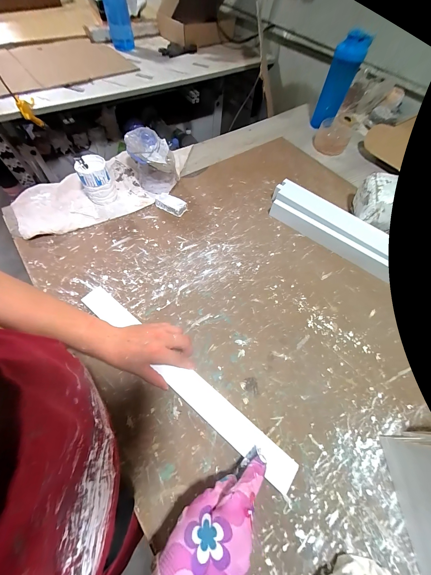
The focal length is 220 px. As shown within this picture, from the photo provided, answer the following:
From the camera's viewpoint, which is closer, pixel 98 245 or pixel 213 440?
pixel 213 440

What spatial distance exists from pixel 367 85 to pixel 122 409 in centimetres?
129.7

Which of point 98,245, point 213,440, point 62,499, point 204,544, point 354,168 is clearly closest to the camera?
point 62,499

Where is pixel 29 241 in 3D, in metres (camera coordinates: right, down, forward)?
(-0.406, -0.100, 0.475)

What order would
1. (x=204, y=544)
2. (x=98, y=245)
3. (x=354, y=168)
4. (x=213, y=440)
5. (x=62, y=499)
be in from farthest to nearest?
(x=354, y=168) > (x=98, y=245) > (x=213, y=440) > (x=204, y=544) > (x=62, y=499)

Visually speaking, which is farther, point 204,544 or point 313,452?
point 313,452

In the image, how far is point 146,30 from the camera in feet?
4.052

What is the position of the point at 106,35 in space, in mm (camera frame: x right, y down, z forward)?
(-622, -1434, 1238)

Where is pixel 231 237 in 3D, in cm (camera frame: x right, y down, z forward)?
(3.8, -11.8, 51.8)

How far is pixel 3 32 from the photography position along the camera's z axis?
1.391 meters

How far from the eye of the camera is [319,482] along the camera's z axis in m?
0.309

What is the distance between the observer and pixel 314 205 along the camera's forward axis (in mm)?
544

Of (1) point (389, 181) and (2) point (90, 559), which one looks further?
(1) point (389, 181)

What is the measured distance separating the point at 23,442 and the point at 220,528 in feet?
0.681

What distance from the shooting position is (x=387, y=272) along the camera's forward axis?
475 millimetres

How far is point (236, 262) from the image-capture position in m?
0.484

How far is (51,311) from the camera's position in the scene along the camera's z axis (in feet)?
0.985

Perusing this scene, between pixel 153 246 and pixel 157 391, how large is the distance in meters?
0.299

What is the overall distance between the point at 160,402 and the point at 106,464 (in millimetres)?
112

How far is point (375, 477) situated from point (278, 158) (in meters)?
0.749

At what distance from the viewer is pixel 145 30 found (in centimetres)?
124.0

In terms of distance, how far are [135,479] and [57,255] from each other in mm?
434

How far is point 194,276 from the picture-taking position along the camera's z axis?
18.11 inches
